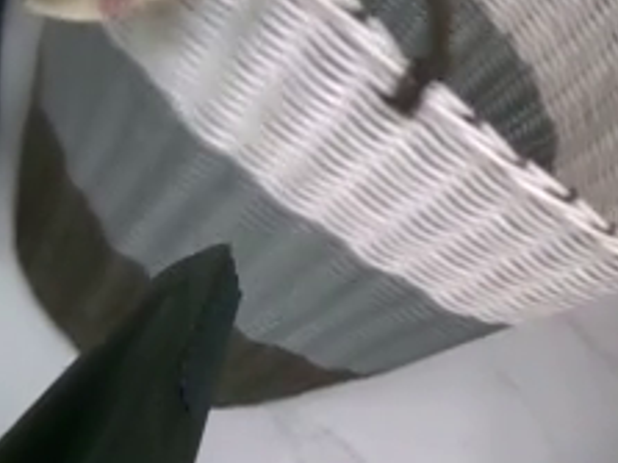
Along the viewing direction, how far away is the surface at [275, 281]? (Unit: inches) 24 in
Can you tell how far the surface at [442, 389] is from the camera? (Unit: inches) 38 in
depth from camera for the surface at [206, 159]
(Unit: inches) 22 in
